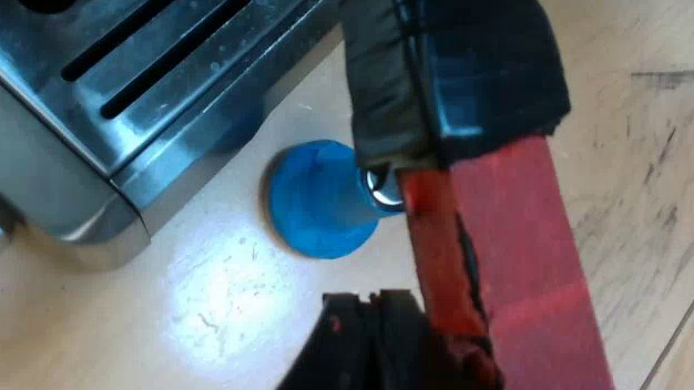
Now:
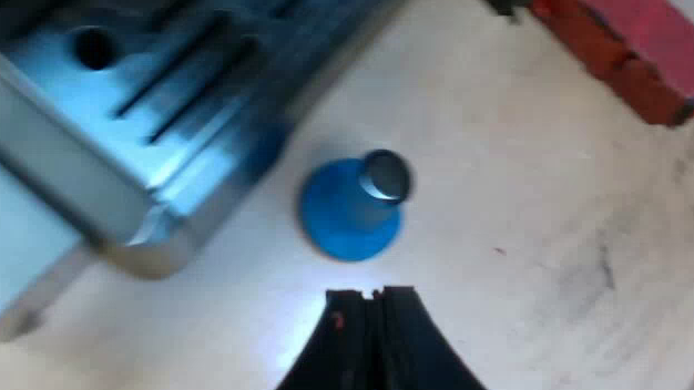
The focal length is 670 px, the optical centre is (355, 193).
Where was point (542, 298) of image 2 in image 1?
hidden
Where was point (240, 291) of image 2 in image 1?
[193, 288]
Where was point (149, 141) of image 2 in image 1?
[107, 112]
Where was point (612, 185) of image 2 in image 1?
[586, 186]
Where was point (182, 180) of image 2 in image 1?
[149, 163]
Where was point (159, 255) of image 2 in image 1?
[109, 252]
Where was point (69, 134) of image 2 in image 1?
[2, 93]
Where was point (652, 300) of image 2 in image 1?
[613, 308]
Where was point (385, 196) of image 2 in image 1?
[391, 201]
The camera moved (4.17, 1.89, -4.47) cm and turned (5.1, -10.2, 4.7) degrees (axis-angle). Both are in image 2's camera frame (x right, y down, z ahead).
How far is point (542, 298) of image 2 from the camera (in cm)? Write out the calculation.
Same point in image 1: hidden, so can't triangulate
Depth by eye ~ 34.8 cm
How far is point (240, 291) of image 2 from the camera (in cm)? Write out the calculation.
Same point in image 1: (193, 288)
Lens distortion: small
Without the rotation = (193, 288) rotated by (-5.1, 10.2, -4.7) degrees = (324, 355)
Parallax in x = 324 - 240 = 84 px
Pixels from centre = 324 - 355 = -31 px
Depth = (focal length * move right - pixels from centre * move ahead) / parallax = (670 * 4.17 - (-31) * (-4.47)) / 84 = (2793.9 - 138.57) / 84 = 2655.33 / 84 = 31.6 cm
